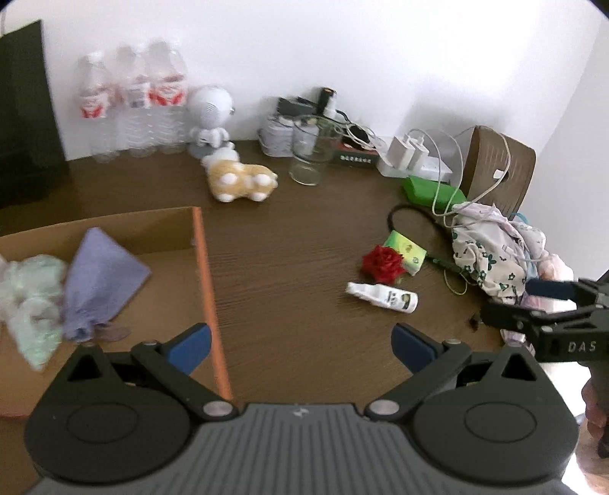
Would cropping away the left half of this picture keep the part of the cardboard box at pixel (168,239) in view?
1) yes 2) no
2)
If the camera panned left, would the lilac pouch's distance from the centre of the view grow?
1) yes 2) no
2)
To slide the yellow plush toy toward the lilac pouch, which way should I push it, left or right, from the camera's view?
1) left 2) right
1)
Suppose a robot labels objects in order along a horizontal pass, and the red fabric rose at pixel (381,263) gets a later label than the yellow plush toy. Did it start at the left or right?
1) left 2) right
1)
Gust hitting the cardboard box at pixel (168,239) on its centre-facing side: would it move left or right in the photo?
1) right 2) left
2)
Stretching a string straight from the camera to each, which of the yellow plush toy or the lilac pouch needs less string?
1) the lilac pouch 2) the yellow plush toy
1)
